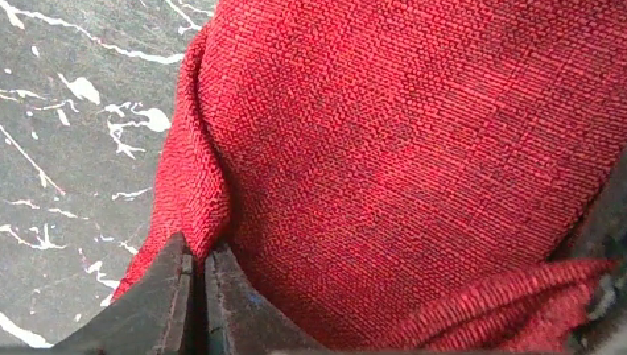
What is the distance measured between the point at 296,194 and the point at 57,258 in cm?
8.4

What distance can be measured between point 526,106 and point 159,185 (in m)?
0.084

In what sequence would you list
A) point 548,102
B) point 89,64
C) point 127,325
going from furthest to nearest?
1. point 89,64
2. point 548,102
3. point 127,325

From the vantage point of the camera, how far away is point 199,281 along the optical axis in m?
0.123

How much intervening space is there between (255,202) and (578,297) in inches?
2.62

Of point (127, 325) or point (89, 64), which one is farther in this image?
point (89, 64)

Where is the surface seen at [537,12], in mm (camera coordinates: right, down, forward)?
(41, -31, 116)

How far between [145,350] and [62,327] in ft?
0.394

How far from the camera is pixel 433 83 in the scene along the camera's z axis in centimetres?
12.3

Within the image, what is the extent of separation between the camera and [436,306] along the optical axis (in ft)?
0.433

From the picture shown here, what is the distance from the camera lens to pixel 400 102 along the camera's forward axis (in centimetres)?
12.5

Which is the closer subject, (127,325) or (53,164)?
(127,325)

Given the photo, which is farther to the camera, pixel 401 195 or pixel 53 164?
pixel 53 164

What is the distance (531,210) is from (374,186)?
32mm

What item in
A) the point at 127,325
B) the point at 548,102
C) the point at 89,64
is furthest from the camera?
the point at 89,64

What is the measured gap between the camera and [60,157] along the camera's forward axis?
0.506 ft

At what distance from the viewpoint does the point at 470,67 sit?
121mm

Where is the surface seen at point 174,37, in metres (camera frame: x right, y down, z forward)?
(-0.034, -0.035, 0.138)

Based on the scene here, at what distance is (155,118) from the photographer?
0.145 meters

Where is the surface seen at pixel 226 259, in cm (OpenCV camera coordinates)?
(-1.9, 1.7, 12.1)

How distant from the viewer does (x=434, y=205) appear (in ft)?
0.427

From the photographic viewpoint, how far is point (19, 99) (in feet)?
0.493

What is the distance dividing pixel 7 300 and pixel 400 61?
14.5cm
